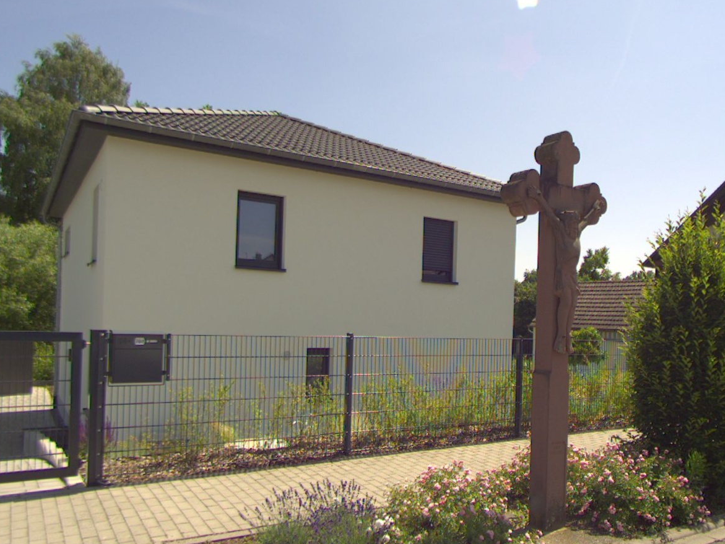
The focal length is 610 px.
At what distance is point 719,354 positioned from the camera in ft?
17.7

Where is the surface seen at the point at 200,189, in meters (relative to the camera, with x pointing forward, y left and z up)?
(11.20, 2.83, 1.40)

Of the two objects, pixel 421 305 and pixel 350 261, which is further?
pixel 421 305

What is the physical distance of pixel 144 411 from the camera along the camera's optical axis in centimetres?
1056

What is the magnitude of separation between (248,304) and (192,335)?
1.14m

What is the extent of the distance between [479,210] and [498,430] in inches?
284

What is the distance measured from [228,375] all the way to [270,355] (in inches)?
33.3

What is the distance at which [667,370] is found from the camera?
5593 millimetres

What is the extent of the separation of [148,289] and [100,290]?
73cm

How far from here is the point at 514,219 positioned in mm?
4463

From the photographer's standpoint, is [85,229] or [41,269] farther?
[41,269]

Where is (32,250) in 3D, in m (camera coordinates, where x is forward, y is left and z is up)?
(31.11, 15.92, 0.92)

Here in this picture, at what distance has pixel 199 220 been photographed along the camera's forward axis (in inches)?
439

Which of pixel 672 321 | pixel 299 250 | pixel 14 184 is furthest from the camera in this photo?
pixel 14 184

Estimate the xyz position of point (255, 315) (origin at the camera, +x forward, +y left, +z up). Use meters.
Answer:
(11.57, 1.98, -0.78)

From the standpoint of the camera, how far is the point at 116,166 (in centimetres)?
1052

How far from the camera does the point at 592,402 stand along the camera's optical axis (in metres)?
9.23

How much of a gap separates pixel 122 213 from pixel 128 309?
1.54 metres

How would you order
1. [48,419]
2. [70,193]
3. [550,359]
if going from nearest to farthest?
1. [550,359]
2. [70,193]
3. [48,419]

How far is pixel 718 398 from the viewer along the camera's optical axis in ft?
17.5

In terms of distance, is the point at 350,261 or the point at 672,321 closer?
the point at 672,321

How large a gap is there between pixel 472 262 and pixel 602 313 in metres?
20.5

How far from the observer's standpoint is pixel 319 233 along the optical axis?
12.3m
